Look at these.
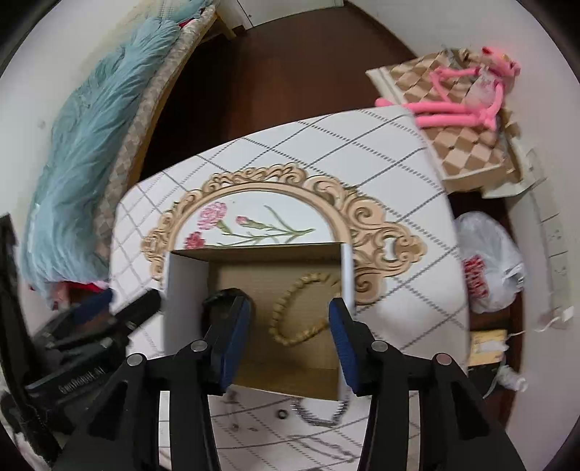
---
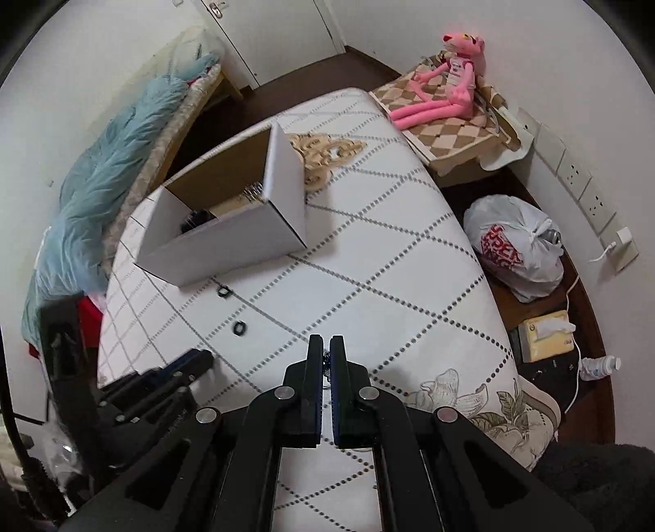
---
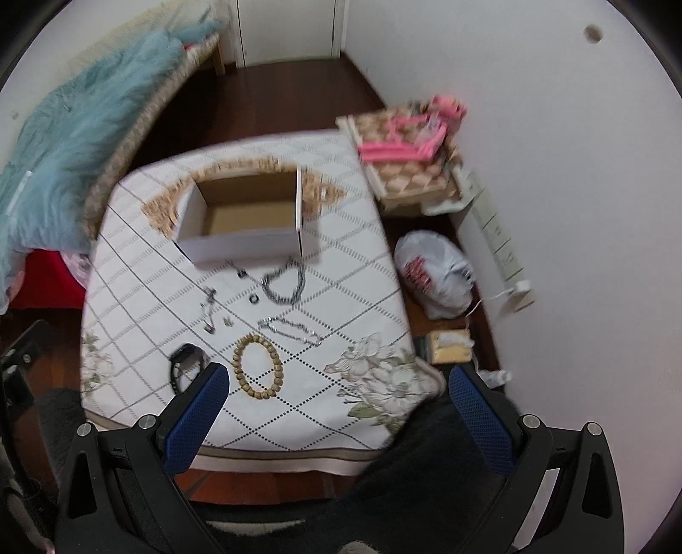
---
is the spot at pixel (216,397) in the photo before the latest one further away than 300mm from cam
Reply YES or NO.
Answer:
NO
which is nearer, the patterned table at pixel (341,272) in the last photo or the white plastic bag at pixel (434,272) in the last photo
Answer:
the patterned table
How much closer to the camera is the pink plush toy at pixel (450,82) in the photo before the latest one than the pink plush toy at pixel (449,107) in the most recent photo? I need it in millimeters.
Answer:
148mm
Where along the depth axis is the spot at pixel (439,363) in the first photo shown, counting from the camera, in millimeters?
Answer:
61mm
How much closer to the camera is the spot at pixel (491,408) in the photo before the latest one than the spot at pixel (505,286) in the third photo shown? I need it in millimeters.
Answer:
528mm
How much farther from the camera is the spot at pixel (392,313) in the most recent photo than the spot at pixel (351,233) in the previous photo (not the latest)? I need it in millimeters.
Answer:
143mm
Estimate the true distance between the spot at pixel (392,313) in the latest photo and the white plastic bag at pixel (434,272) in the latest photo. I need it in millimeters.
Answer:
385mm
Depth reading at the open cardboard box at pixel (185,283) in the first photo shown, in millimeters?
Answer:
227mm
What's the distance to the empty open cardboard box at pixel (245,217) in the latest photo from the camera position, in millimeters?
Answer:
408mm
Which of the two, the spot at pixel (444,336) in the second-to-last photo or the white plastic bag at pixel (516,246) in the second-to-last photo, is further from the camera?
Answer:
the white plastic bag at pixel (516,246) in the second-to-last photo
